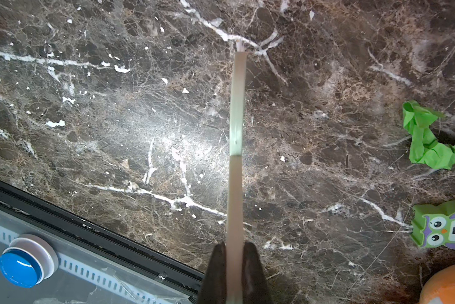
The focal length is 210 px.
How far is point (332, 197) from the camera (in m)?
0.282
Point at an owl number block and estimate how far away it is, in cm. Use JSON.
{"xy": [449, 224], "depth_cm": 25.3}
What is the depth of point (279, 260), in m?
0.324
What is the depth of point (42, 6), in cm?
25.8
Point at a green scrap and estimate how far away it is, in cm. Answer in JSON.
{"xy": [431, 153], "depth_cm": 23.6}
